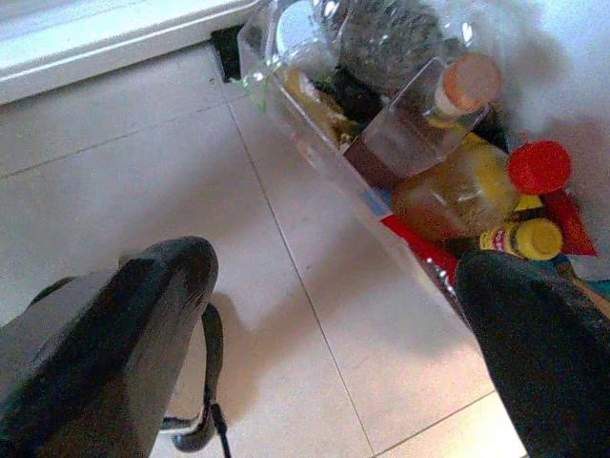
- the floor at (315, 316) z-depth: 59.0 centimeters
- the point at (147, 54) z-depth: 58.2 centimeters
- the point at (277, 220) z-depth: 59.8 centimeters
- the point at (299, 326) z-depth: 58.7 centimeters
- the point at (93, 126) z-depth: 56.9 centimeters
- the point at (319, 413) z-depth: 57.6 centimeters
